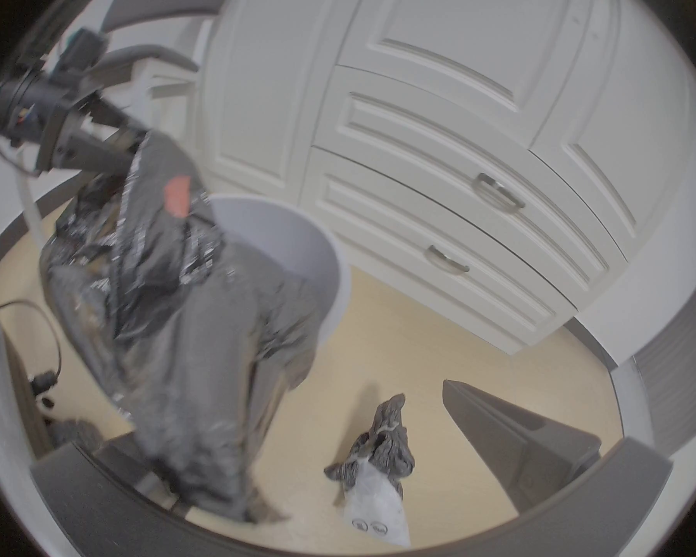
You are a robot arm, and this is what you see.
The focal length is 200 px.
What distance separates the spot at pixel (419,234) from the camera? about 43.3 cm
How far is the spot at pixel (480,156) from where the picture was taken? about 29.3 cm
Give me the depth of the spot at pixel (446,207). about 37.7 cm
